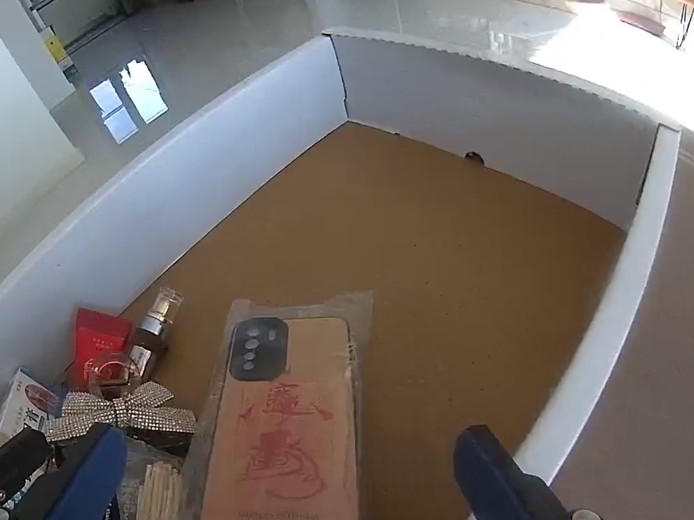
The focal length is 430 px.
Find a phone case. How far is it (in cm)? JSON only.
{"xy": [281, 487], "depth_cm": 18.3}
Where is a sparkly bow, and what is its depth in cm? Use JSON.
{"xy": [137, 410], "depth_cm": 23.0}
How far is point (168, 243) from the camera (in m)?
0.34
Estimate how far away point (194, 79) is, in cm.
202.6
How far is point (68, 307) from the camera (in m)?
0.30
